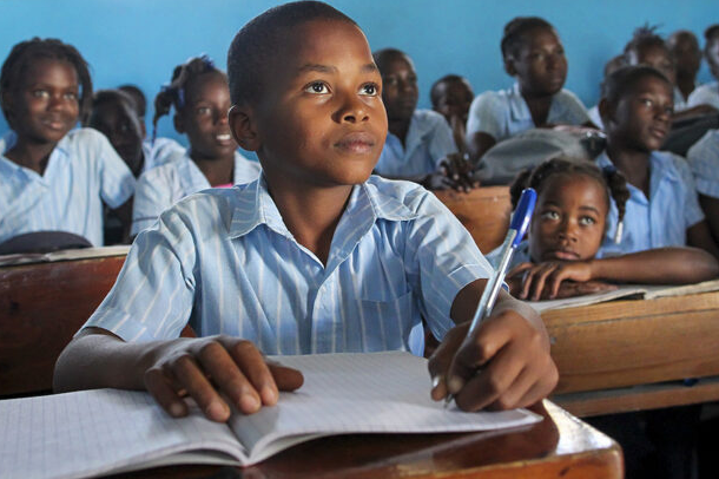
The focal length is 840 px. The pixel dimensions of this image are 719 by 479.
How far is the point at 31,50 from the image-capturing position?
2.84 meters

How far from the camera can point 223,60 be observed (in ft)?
16.1

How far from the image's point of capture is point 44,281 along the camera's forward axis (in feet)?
5.42

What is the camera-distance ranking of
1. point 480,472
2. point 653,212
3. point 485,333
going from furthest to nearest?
1. point 653,212
2. point 485,333
3. point 480,472

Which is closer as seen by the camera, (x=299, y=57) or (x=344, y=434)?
(x=344, y=434)

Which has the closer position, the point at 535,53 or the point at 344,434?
the point at 344,434

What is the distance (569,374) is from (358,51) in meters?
0.81

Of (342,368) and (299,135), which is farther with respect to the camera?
(299,135)

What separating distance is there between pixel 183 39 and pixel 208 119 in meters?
2.11

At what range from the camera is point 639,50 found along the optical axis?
477 centimetres

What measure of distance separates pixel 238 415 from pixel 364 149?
1.62ft

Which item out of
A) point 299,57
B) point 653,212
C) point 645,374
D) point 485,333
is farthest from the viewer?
point 653,212

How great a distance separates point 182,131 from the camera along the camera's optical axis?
9.80 feet

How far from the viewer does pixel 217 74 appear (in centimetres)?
296

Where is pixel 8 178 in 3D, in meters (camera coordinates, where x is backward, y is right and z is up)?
(-2.71, -1.13, 0.20)

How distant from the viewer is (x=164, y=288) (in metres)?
0.98

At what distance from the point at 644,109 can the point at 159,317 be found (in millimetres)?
1963

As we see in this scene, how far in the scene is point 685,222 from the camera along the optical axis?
242 centimetres

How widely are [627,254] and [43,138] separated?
75.5 inches

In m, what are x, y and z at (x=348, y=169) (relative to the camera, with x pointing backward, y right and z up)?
(-1.01, -0.01, 0.09)

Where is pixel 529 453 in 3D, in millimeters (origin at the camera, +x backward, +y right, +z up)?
(-511, 104, -131)

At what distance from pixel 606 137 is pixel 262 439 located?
2288 mm

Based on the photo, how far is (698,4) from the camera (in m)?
5.53
